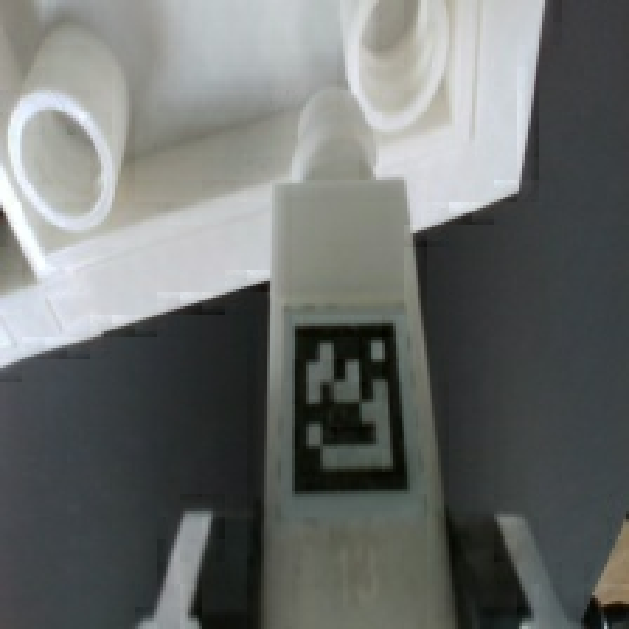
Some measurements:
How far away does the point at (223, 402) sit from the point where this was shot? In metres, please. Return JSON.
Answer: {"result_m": 0.259}
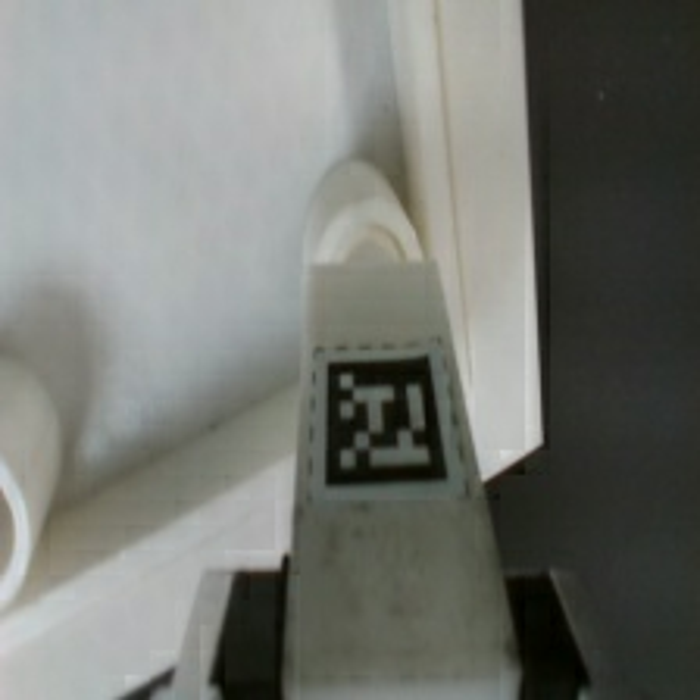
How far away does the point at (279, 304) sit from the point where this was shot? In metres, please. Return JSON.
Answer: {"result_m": 0.159}
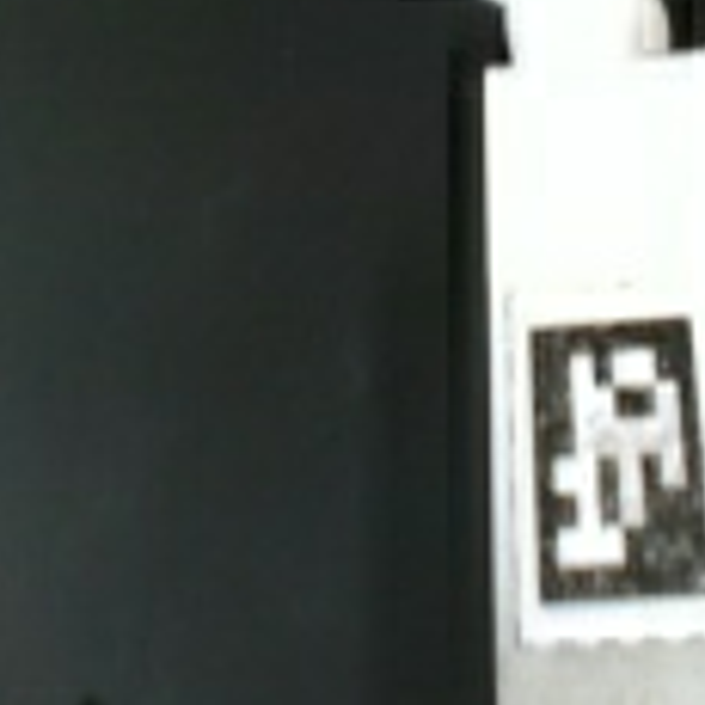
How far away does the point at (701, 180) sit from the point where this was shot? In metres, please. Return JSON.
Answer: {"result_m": 0.117}
